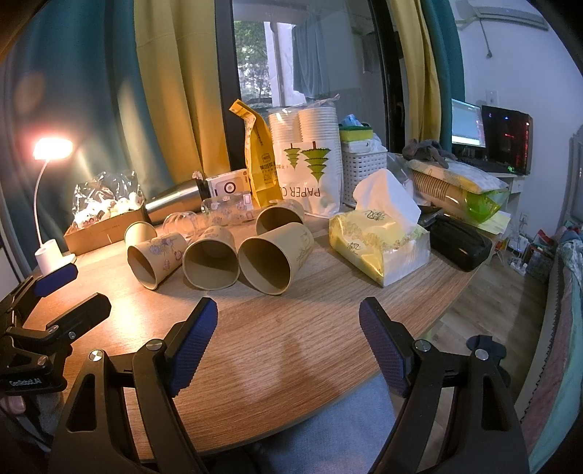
Prompt: How much depth separates pixel column 331, row 393 from pixel column 319, row 80?
Response: 107.4 cm

